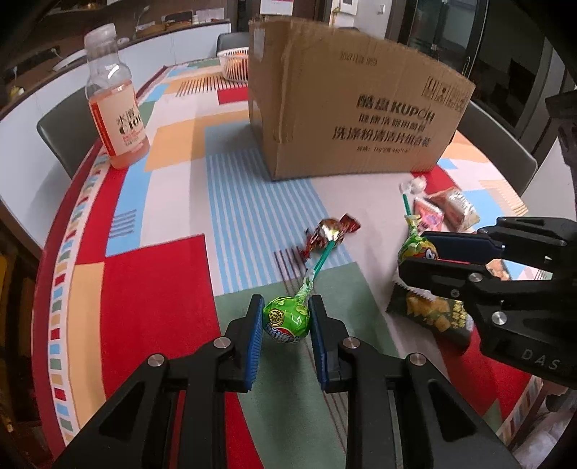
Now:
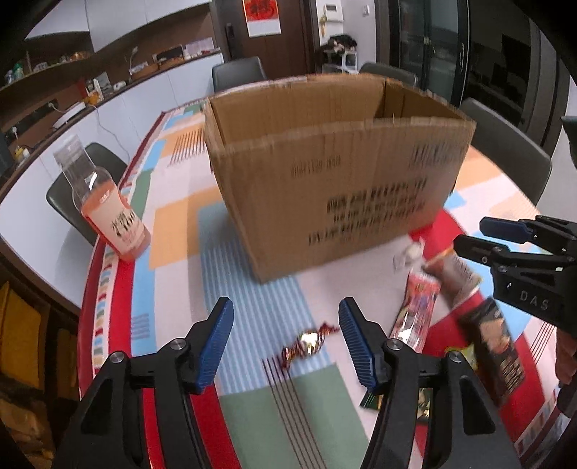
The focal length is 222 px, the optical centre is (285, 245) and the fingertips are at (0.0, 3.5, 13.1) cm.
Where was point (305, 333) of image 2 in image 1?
[326, 223]
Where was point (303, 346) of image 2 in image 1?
[323, 234]
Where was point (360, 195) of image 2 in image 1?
[384, 102]
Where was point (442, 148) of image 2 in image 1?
[448, 91]
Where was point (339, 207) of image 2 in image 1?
[366, 106]
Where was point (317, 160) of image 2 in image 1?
[361, 55]
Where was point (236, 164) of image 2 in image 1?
[304, 32]
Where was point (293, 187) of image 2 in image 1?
[338, 69]
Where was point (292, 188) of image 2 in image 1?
[337, 69]
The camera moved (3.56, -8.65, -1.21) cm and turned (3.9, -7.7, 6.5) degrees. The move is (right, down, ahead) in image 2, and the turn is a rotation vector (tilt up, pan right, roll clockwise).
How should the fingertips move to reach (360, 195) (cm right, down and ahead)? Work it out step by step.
Same point in image 1: (384, 102)
Lens distortion: too large to triangulate
Depth ~ 15.9 cm
Right of the camera ~ 5.7 cm
Down from the camera ~ -3.8 cm
Offset = (right, down, depth) - fingertips = (5.7, -3.8, 15.9) - (0.0, 3.5, 13.1) = (5.7, -7.3, 2.8) cm
Between the fingers? no
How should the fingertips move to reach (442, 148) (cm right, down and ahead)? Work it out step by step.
Same point in image 1: (448, 91)
Lens distortion: too large to triangulate
Depth ~ 13.8 cm
Right of the camera ~ 13.1 cm
Down from the camera ~ -8.1 cm
Offset = (right, down, depth) - fingertips = (13.1, -8.1, 13.8) - (0.0, 3.5, 13.1) = (13.1, -11.6, 0.7) cm
Between the fingers? no
